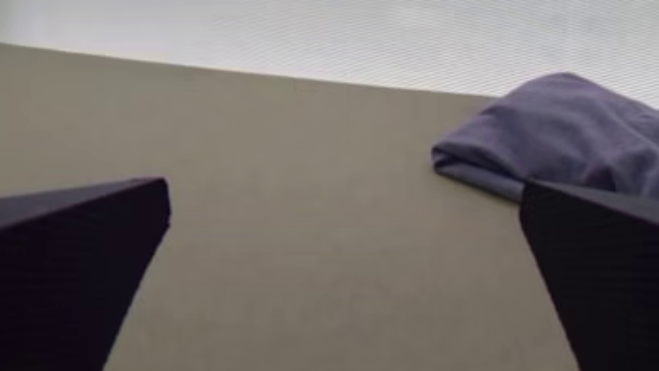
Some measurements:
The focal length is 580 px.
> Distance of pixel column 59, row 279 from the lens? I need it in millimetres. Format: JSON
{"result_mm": 73}
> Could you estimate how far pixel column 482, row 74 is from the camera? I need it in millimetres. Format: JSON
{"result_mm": 591}
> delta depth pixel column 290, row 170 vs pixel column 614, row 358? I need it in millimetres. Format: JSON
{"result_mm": 350}
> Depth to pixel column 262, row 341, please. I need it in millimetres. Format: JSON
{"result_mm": 276}
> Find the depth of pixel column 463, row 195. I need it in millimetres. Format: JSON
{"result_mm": 393}
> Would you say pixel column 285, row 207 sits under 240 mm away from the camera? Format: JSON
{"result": false}
